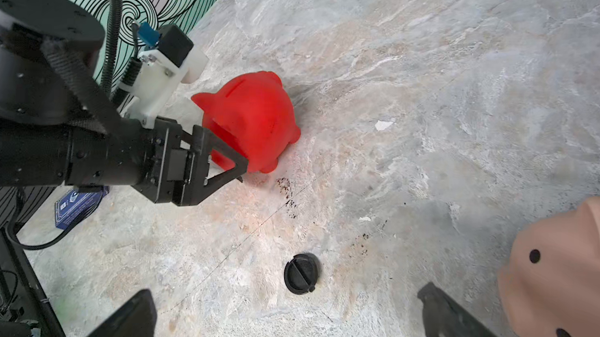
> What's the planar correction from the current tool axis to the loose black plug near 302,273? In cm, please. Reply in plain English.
The in-plane displacement from the gripper axis to the loose black plug near 302,273 amounts to 1.9 centimetres to the right and 14.0 centimetres down.
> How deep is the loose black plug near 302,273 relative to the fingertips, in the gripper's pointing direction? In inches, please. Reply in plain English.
The approach-axis offset between the TCP and the loose black plug near 302,273 is 5.2 inches.
